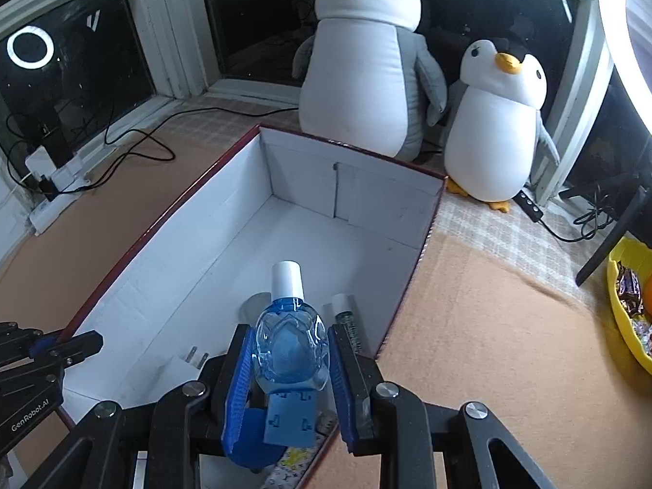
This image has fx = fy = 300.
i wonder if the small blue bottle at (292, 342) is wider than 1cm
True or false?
True
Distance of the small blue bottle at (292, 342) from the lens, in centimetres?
~11.5cm
